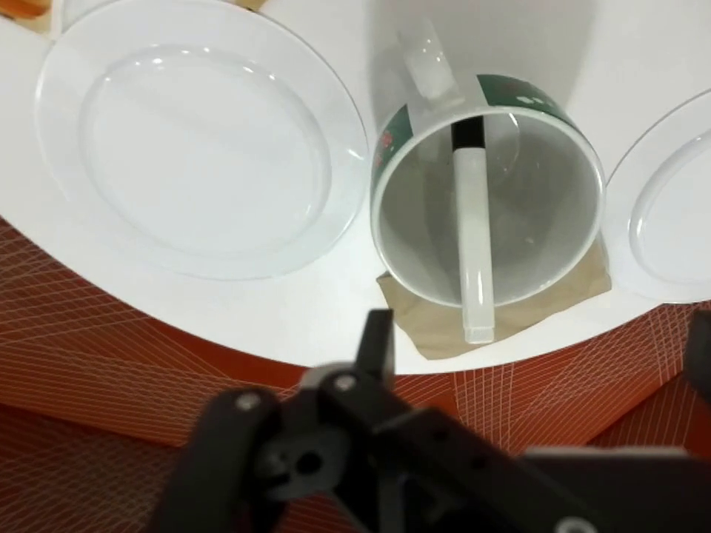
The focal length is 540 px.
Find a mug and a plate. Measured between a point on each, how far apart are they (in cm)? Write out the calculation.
Mug: at (546, 172), depth ≈ 31.9 cm
Plate: at (200, 126), depth ≈ 30.8 cm
Gap across the image ≈ 19.9 cm
Depth gap = 31.9 - 30.8 = 1.1 cm
Total distance = √(gap across the image² + depth gap²) = √(19.9² + 1.1²) = 19.9 cm
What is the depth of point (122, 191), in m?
0.33
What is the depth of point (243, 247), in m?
0.36
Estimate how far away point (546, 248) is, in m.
0.32
